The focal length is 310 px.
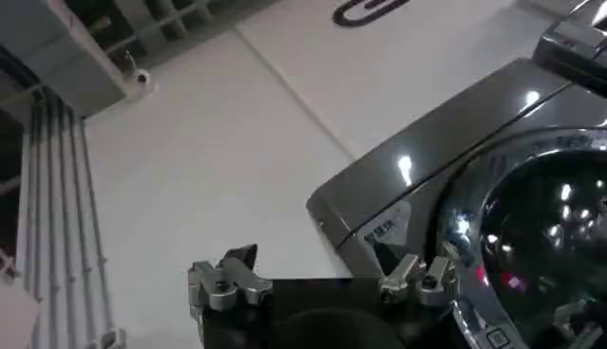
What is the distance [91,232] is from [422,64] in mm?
2181

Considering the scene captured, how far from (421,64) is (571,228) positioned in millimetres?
1608

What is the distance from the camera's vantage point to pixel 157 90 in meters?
2.374

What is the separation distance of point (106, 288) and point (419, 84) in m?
2.004

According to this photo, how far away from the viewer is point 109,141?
2156 millimetres

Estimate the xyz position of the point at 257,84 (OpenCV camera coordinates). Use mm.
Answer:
(-323, -644, 2153)

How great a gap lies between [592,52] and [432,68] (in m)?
1.271

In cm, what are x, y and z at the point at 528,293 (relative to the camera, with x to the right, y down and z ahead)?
(38.2, 19.6, 52.8)

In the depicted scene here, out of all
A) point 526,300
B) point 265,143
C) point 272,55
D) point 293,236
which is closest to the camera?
point 526,300

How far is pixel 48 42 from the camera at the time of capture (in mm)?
2041

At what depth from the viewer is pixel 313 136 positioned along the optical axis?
5.841ft

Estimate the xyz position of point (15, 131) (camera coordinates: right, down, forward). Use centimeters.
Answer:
(-235.9, -38.6, 254.2)

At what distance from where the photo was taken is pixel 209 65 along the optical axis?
240.7cm

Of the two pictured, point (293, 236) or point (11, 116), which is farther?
point (11, 116)

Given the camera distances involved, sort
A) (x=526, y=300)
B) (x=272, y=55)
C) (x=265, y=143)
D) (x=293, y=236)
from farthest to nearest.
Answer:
(x=272, y=55)
(x=265, y=143)
(x=293, y=236)
(x=526, y=300)

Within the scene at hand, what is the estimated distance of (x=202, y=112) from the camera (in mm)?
2109

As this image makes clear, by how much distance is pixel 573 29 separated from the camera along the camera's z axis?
0.757 m

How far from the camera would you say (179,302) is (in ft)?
4.566

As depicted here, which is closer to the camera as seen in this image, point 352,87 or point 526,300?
point 526,300

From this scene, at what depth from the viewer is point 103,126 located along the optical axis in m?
2.273

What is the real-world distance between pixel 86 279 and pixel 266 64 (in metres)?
1.725

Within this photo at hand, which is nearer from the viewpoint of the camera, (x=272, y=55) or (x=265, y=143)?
(x=265, y=143)

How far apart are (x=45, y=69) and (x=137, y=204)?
4.188 feet
